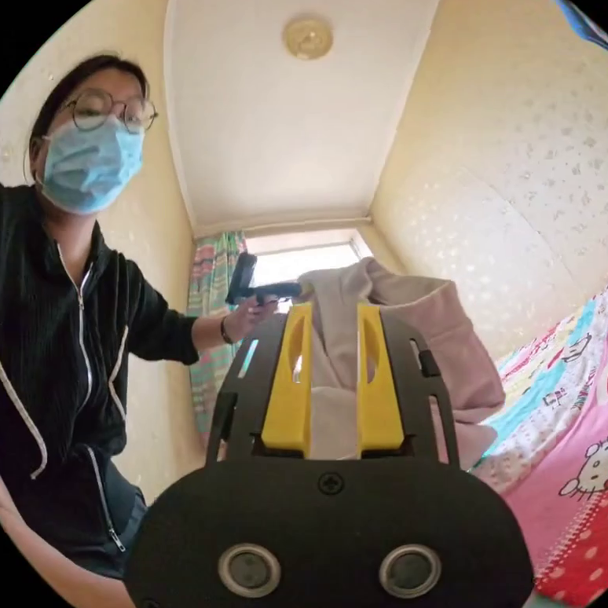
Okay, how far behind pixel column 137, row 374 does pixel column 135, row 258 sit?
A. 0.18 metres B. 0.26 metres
B. 0.26 metres
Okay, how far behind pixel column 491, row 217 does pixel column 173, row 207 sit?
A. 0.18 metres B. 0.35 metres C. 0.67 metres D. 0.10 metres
C. 0.67 metres
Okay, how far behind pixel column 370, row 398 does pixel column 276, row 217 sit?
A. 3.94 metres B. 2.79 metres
B. 2.79 metres
